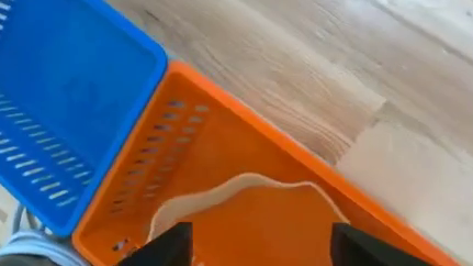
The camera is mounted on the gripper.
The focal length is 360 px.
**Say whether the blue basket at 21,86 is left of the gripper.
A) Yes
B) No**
A)

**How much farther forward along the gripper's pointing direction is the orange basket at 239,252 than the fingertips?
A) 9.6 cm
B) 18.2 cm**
A)

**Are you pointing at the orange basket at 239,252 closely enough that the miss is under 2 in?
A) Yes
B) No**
B)

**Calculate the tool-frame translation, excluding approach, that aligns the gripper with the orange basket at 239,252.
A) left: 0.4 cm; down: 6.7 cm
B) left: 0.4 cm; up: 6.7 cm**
A)

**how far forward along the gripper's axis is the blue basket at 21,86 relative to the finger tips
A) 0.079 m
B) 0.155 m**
B)

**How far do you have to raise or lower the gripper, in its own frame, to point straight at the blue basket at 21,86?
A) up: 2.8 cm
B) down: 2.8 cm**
A)

